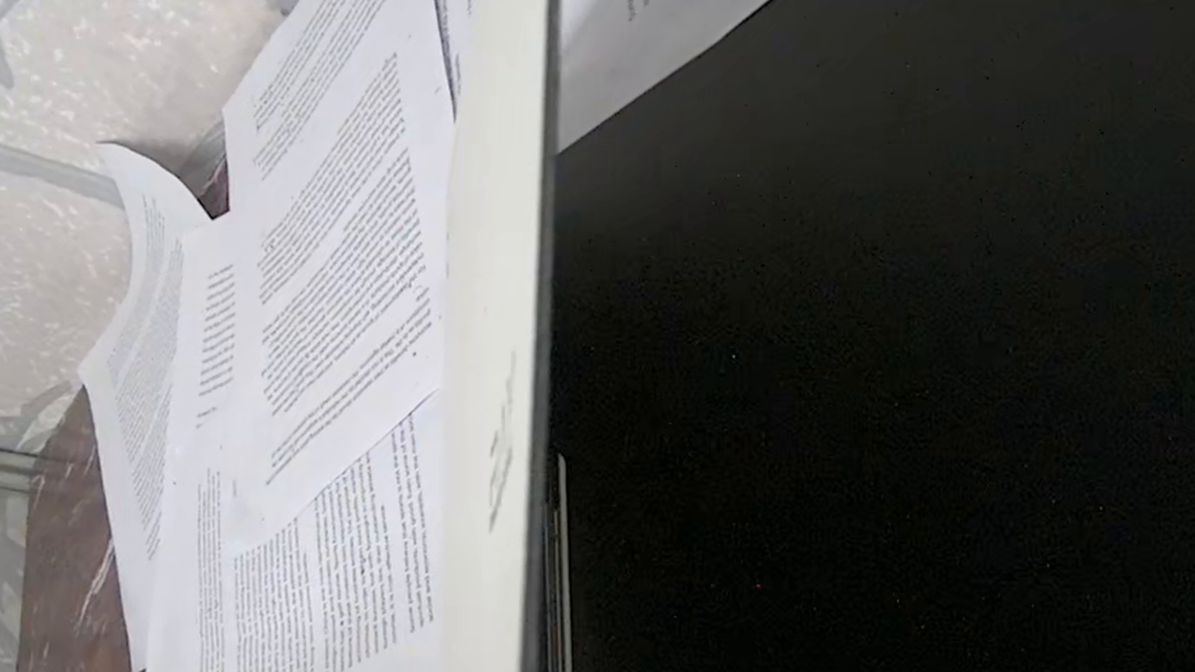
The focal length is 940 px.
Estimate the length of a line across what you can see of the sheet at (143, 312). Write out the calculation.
Actual span ≈ 26.7 cm
Edges: (119, 584), (157, 165)
Span in pixels = √((157 - 119)² + (584 - 165)²) = 421 px
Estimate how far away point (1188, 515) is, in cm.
16.8
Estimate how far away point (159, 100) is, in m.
0.62
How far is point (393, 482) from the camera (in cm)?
38.5
